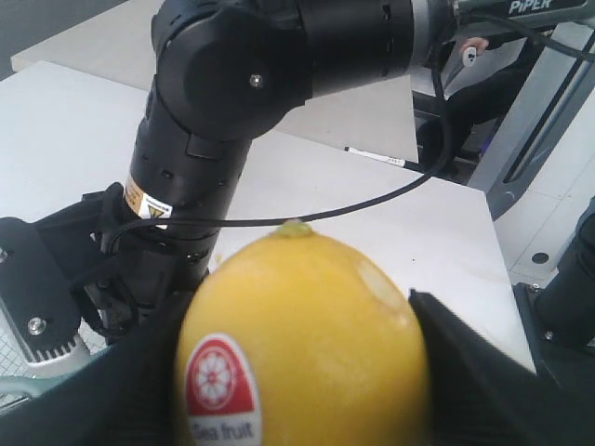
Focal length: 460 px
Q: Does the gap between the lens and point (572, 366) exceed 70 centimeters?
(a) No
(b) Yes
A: a
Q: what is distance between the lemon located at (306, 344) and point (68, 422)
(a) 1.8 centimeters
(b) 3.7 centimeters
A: b
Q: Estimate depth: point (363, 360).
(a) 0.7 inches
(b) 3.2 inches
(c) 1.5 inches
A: b
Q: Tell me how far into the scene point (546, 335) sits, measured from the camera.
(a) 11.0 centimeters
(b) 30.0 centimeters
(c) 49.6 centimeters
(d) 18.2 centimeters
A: c
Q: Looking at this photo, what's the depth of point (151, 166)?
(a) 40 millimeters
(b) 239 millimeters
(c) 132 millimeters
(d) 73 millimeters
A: b
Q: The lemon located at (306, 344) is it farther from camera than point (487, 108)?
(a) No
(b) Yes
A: a
